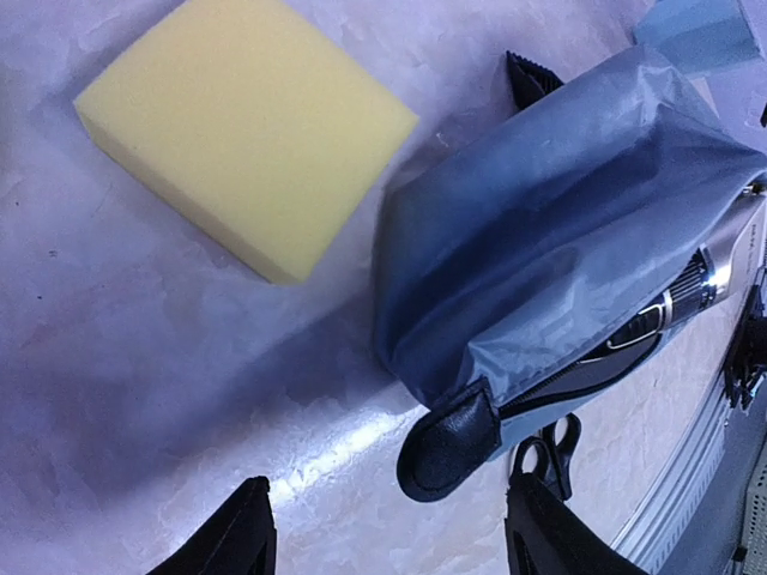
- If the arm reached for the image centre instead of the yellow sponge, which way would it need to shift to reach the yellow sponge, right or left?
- Left.
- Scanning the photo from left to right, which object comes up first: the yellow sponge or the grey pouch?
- The yellow sponge.
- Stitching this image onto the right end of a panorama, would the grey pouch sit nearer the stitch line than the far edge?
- No.
